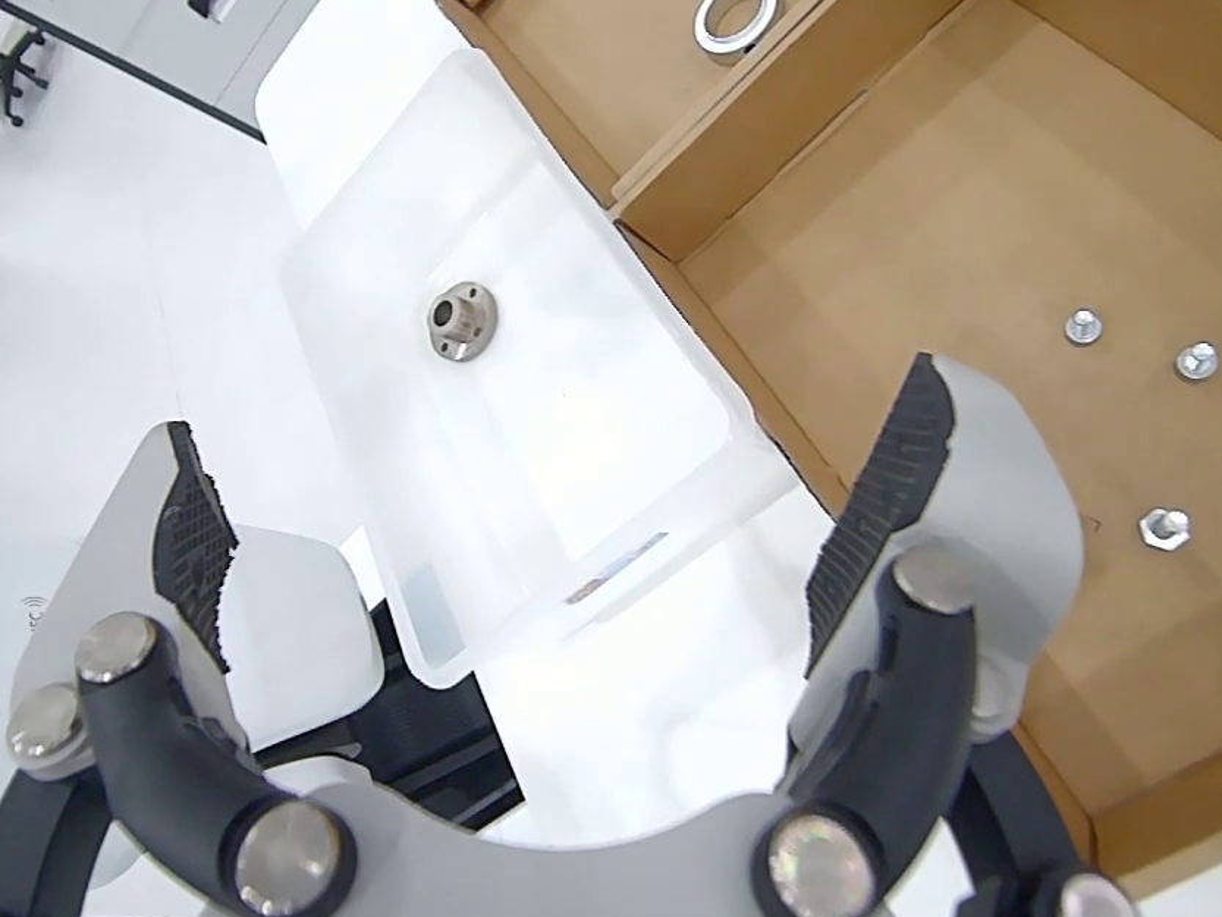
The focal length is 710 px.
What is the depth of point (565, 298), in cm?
44.1
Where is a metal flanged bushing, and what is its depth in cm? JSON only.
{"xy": [464, 314], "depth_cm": 46.0}
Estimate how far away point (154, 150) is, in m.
2.781
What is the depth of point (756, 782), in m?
0.318
